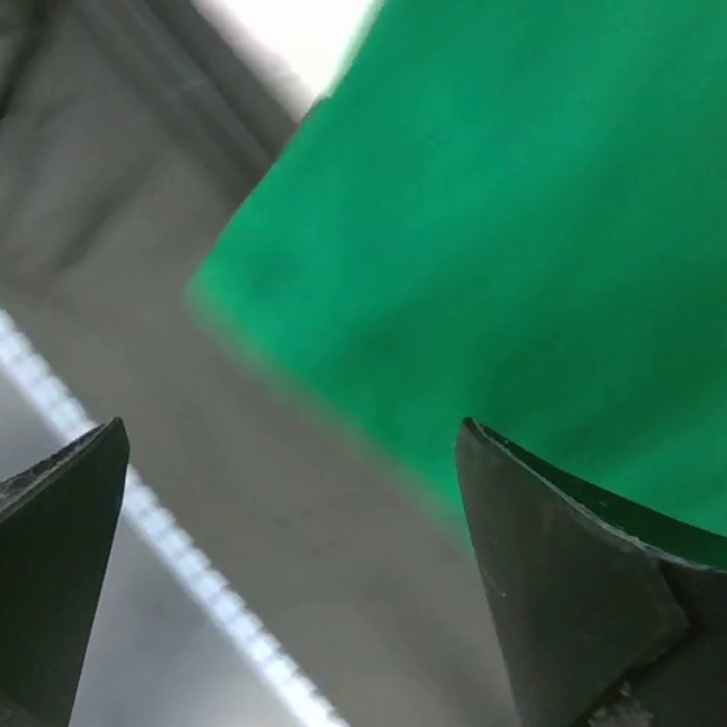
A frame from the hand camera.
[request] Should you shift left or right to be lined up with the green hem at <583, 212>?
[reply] right
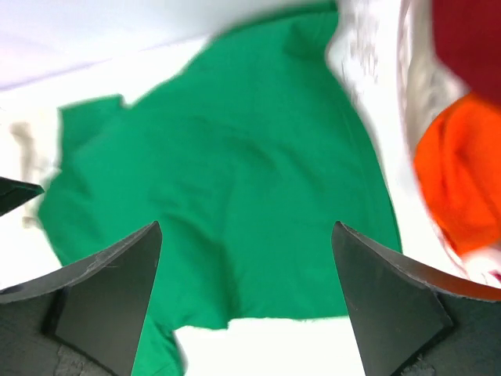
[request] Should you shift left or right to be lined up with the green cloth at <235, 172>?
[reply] left
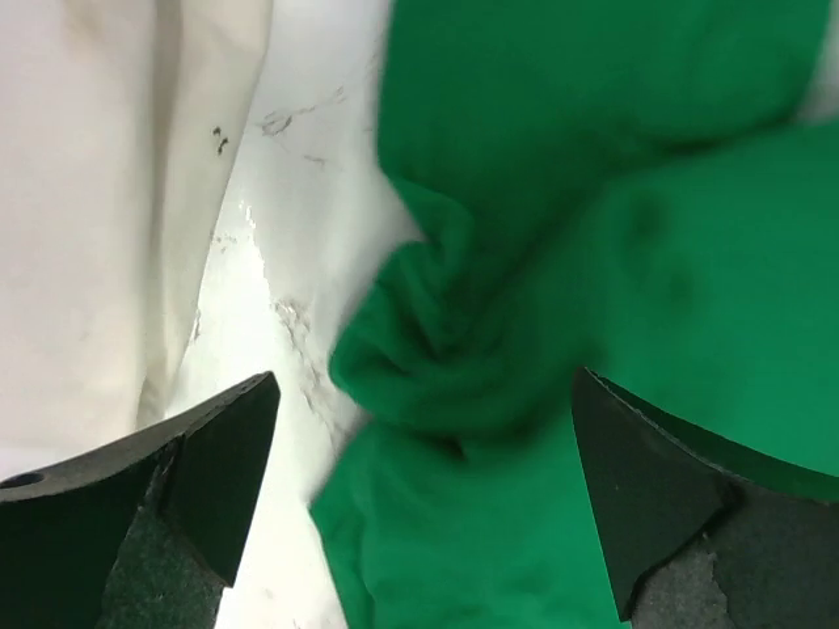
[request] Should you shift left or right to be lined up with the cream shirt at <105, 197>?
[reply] left
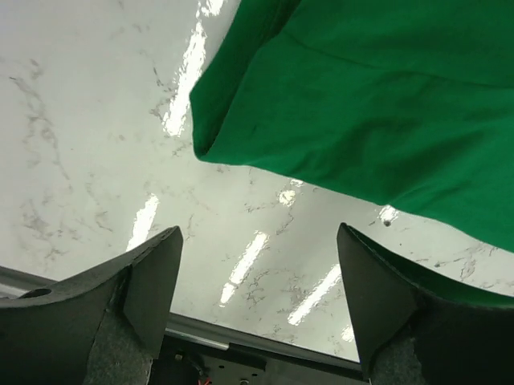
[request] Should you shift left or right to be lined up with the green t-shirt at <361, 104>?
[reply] right
